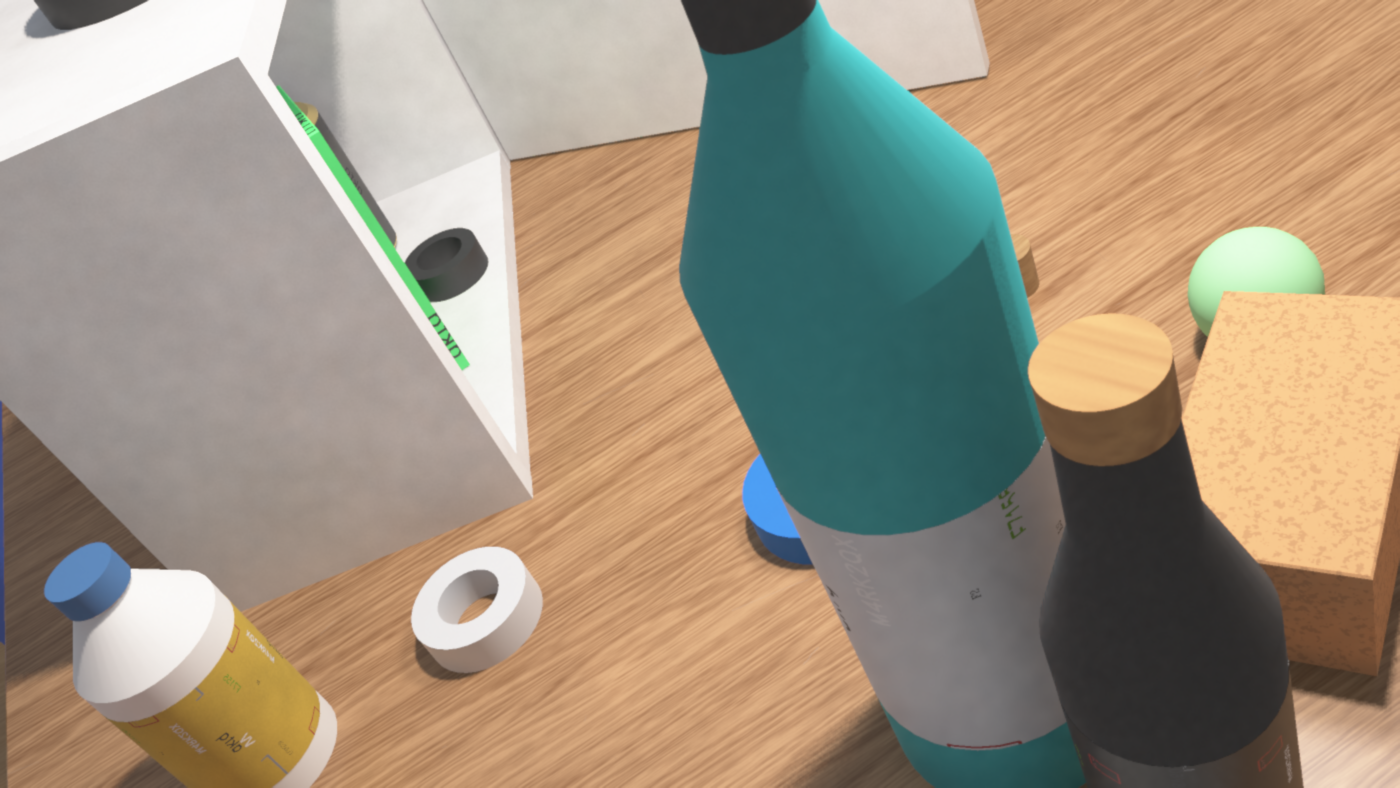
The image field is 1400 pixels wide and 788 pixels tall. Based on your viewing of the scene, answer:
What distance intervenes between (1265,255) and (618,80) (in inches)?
18.58

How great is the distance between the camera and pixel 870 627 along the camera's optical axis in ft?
1.345

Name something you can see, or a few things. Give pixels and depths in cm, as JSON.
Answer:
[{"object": "box", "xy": [1307, 459], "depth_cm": 45.5}]

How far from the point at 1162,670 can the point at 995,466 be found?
71mm

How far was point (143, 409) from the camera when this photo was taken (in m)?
0.607

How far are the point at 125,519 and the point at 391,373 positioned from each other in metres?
0.160

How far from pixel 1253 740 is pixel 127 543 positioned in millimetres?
663

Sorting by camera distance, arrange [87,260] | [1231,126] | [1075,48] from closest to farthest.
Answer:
[87,260] < [1231,126] < [1075,48]

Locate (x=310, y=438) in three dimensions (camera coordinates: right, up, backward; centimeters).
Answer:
(-18.9, -2.2, -63.2)

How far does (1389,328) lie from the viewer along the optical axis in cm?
48.3

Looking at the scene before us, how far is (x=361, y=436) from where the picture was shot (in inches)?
25.04

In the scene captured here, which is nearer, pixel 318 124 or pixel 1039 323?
pixel 1039 323

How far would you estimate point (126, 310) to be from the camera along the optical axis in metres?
0.573

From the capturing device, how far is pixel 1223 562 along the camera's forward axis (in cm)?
30.9

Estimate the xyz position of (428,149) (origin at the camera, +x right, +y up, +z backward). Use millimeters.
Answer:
(-194, 175, -931)

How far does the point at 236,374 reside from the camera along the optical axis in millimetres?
603

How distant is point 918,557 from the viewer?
37.2cm

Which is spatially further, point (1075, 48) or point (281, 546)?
point (1075, 48)
